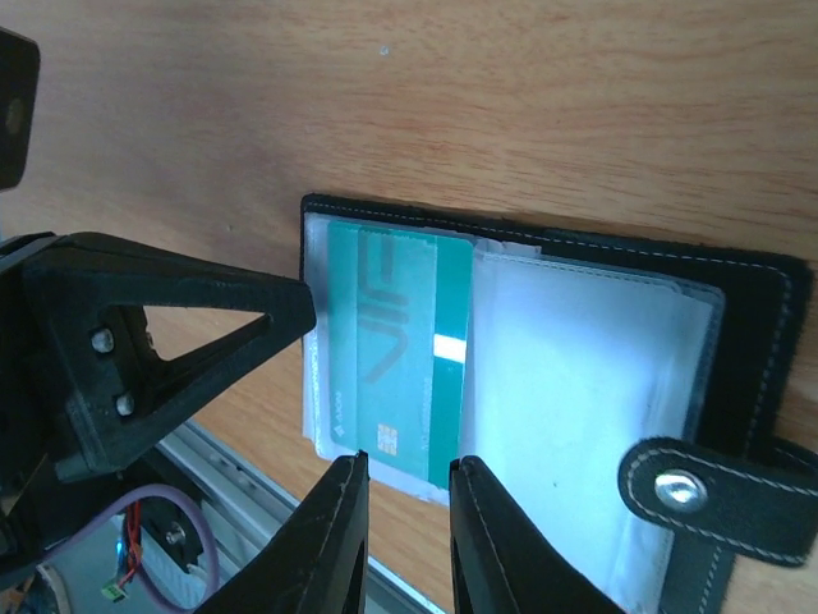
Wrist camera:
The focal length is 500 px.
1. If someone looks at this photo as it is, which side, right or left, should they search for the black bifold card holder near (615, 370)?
right
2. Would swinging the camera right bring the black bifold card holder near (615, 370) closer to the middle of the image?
yes
